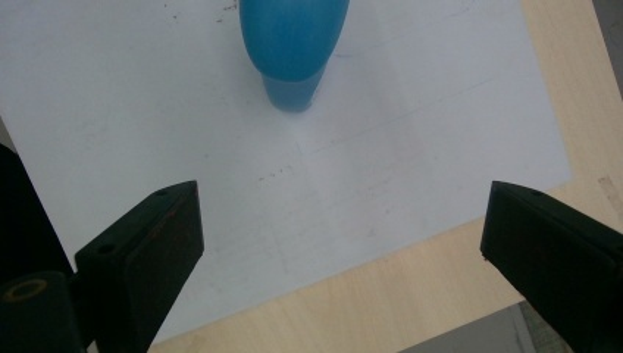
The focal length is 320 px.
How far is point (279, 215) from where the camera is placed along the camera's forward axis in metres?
0.314

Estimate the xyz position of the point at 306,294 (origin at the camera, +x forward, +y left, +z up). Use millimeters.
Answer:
(322, 4, -119)

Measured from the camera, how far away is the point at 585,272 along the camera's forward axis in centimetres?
6.3

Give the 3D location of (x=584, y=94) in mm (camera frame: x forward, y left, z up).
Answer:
(322, -278, 84)

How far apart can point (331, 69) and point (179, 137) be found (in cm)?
15.9

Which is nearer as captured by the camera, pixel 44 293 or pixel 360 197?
pixel 44 293

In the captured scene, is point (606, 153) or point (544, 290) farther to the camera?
point (606, 153)

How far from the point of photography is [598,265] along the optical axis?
6.0cm

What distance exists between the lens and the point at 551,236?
7.0 centimetres

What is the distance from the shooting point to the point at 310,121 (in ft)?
1.016

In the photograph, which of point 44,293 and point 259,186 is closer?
point 44,293

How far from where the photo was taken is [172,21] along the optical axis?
0.298 meters

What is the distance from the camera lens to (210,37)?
0.300 m

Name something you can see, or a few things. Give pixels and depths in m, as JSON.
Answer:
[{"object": "bottle", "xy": [294, 37], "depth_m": 0.151}]

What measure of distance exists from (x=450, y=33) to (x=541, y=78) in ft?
0.341

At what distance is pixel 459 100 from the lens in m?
0.315

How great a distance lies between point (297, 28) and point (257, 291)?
0.837 ft

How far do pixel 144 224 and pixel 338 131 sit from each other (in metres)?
0.256
